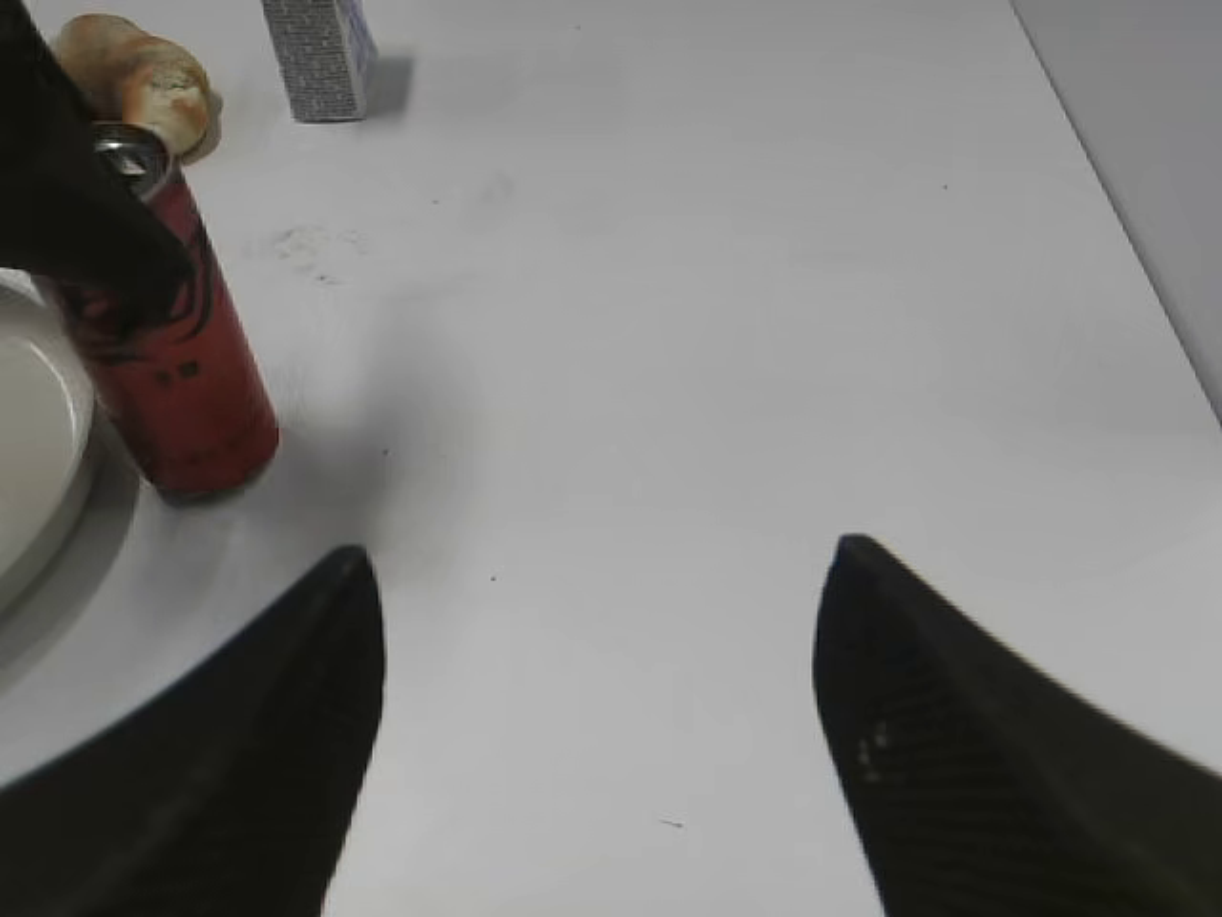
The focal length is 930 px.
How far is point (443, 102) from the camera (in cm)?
56.6
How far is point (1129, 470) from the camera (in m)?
0.374
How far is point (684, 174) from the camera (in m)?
0.510
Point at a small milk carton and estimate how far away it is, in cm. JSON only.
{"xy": [319, 54], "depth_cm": 52.1}
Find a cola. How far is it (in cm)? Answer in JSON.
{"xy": [174, 365], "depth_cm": 33.5}
